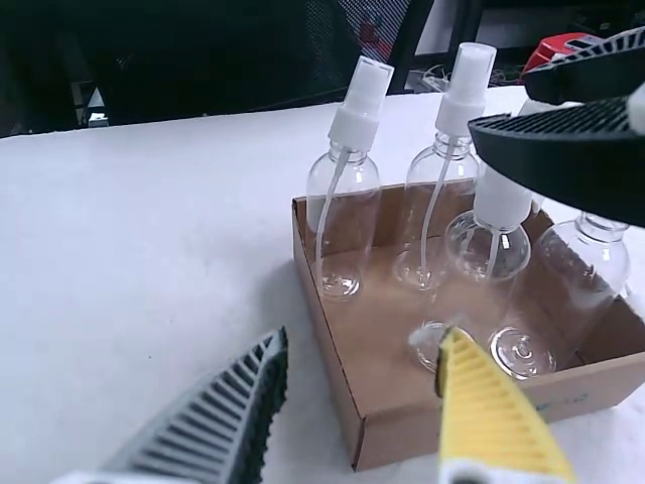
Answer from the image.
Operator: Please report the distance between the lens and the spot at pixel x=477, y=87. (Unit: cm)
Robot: 23.3 centimetres
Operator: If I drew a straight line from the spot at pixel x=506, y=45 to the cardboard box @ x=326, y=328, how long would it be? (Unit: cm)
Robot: 262.5 centimetres
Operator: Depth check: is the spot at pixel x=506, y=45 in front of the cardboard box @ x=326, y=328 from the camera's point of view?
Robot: nope
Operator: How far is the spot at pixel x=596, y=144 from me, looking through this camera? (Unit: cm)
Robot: 10.0 centimetres
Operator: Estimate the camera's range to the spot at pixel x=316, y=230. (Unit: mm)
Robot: 274 millimetres
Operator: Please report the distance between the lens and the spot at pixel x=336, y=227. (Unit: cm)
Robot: 27.1 centimetres
